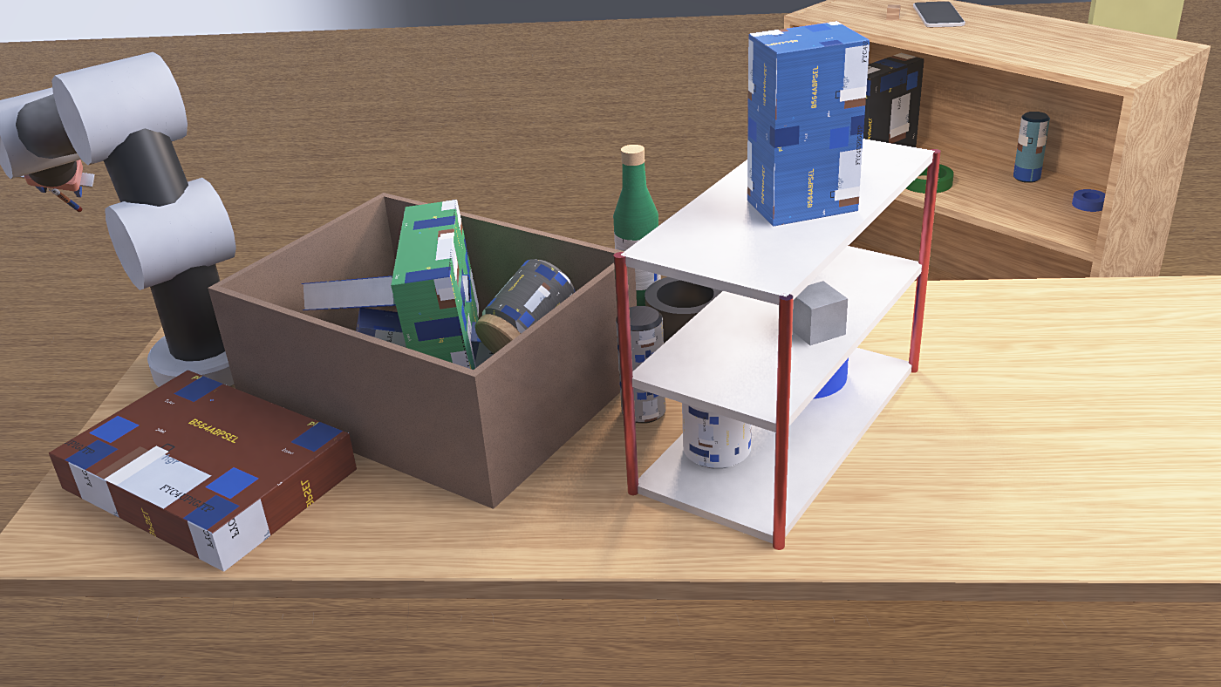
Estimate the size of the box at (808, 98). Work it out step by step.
True size ≈ 18.4 cm
Opposite edges: (807, 220), (809, 26)
Size in pixels = √((809 − 807)² + (220 − 26)²) = 194 px
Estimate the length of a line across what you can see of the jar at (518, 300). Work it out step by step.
True size ≈ 12.1 cm
Opposite edges: (476, 333), (559, 270)
Size in pixels = √((559 − 476)² + (333 − 270)²) = 104 px
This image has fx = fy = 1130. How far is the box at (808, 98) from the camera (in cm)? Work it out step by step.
Depth = focal length × true size / size in pixels = 1130 × 18.4 / 194 = 107.2 cm
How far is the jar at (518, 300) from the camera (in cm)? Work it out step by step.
Depth = focal length × true size / size in pixels = 1130 × 12.1 / 104 = 131.5 cm
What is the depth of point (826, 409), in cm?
132.2
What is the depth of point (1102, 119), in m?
2.205
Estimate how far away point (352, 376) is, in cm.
124.5
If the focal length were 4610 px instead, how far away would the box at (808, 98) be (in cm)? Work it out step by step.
Depth = focal length × true size / size in pixels = 4610 × 18.4 / 194 = 437.2 cm
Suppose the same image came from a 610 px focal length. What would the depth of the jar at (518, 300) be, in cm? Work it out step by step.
Depth = focal length × true size / size in pixels = 610 × 12.1 / 104 = 71.0 cm
